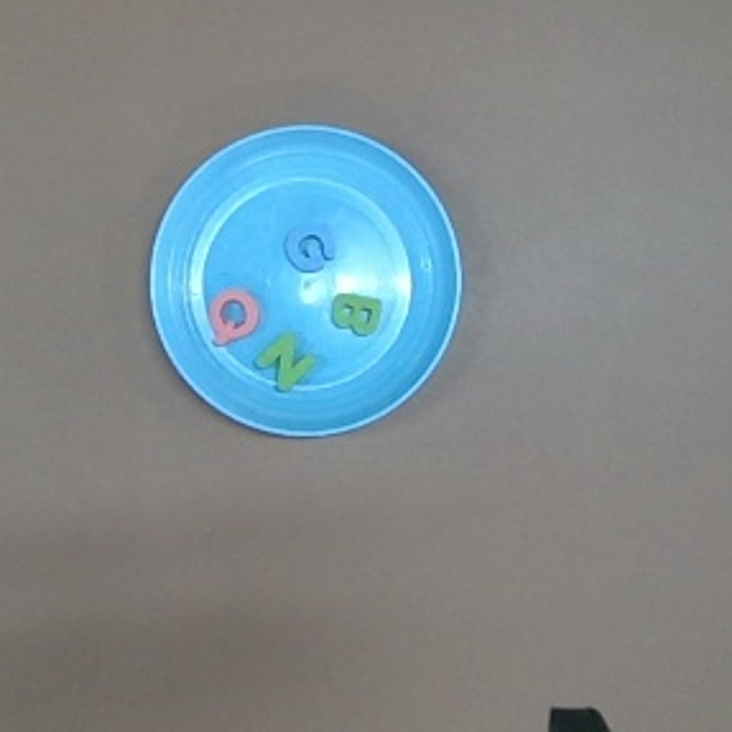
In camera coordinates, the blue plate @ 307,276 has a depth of 64.8 cm.
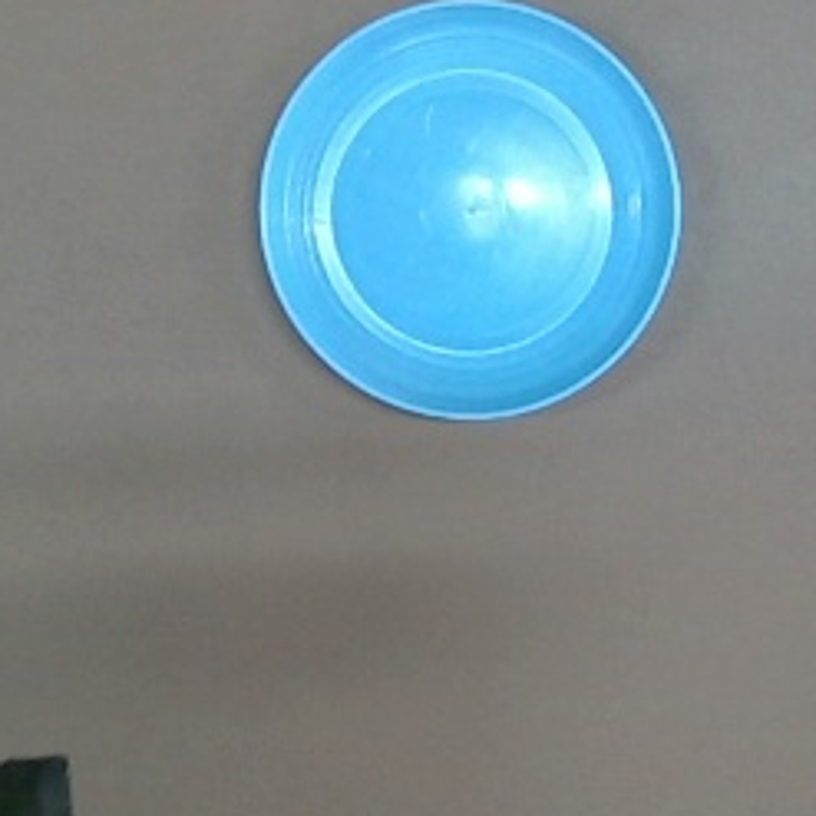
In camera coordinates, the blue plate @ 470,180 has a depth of 62.1 cm.
